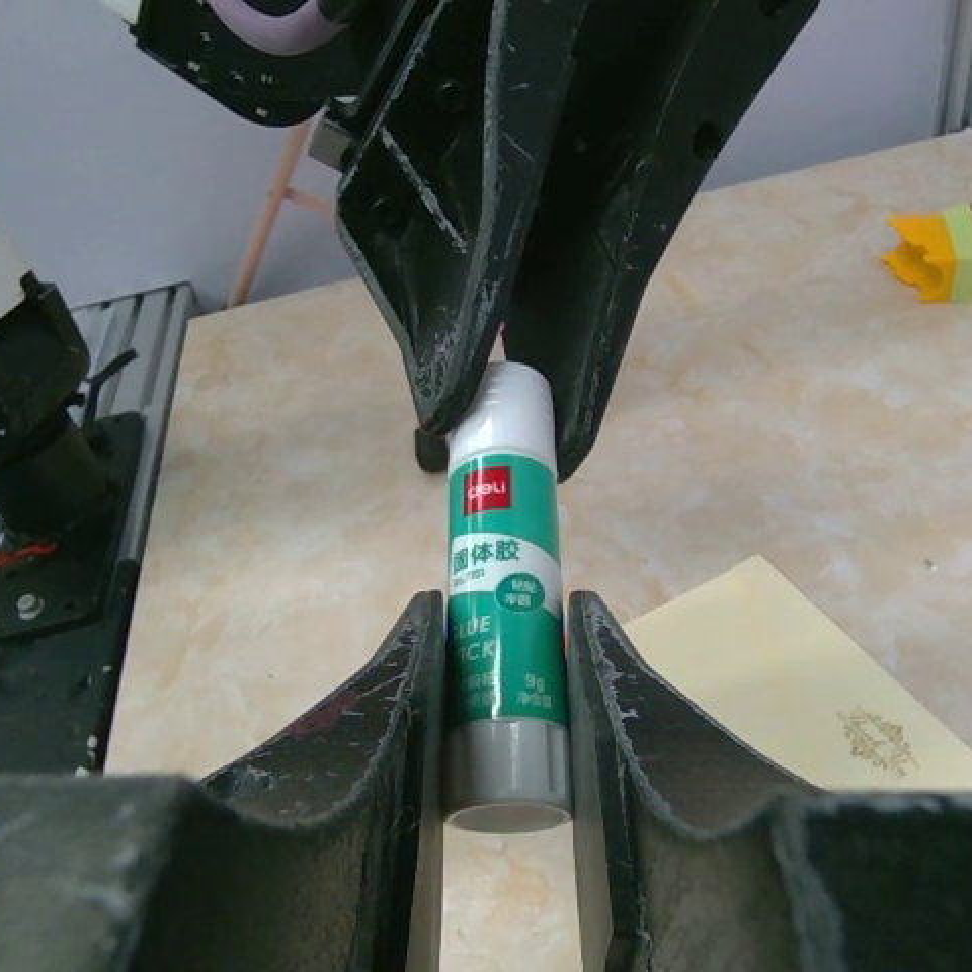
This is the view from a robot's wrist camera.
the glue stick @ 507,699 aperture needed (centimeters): 1.8
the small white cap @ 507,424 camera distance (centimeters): 15.5
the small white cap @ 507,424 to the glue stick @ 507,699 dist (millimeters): 51
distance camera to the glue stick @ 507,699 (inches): 4.9
